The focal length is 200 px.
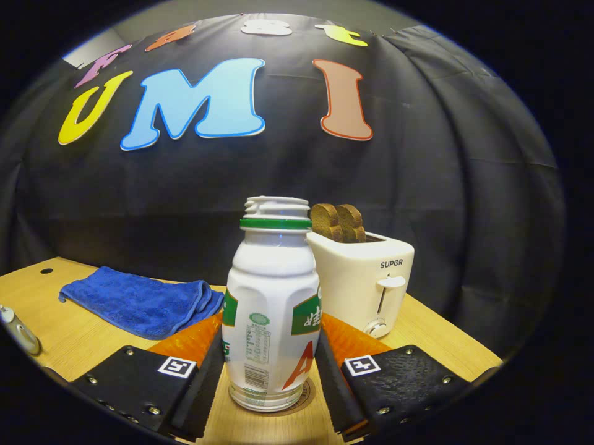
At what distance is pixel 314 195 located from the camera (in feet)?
1.307

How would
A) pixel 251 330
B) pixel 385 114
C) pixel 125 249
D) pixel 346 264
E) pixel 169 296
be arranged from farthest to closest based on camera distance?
pixel 385 114 > pixel 125 249 > pixel 169 296 > pixel 346 264 > pixel 251 330

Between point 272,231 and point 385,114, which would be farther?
point 385,114

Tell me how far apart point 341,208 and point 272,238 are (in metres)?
0.215

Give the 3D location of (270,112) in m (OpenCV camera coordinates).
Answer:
(-0.047, -0.264, 0.350)

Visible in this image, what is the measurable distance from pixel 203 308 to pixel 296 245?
0.285 m

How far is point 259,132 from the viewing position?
1.155 feet

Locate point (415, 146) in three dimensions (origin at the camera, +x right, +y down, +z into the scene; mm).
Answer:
(319, -224, 411)

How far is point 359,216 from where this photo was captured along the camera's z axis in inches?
10.61

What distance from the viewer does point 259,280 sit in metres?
0.081

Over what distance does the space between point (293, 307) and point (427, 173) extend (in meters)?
0.511

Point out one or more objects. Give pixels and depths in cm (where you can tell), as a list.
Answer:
- toaster (362, 278): 19.3 cm
- water bottle (271, 303)

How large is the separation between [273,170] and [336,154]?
142mm

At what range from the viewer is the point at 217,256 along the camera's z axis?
38.1cm

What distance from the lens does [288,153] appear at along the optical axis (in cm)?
37.2

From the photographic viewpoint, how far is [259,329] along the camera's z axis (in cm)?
7.6

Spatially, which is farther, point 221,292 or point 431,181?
point 431,181

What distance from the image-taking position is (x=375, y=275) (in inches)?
7.62
